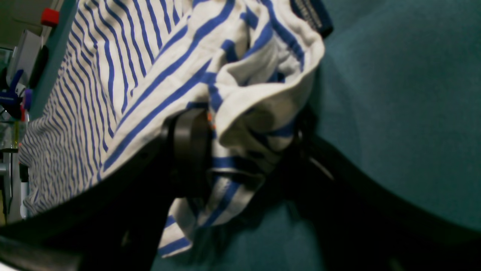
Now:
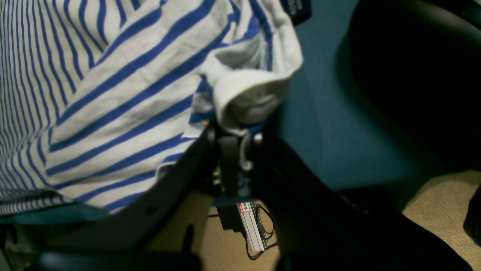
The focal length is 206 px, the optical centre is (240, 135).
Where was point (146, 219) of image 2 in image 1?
on the gripper
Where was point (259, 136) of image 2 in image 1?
on the gripper
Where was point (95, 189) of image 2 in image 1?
out of view
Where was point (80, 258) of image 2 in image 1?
on the gripper
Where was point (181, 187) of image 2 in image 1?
on the gripper
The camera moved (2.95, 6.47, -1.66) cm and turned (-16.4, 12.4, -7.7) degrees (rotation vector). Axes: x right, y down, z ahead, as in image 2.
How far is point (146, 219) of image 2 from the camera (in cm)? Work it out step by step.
In image 1: it moves with the camera, so can't triangulate
Depth by eye: about 5.3 cm
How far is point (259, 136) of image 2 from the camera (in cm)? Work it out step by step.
In image 1: it moves with the camera, so can't triangulate
Depth by eye: about 9.5 cm
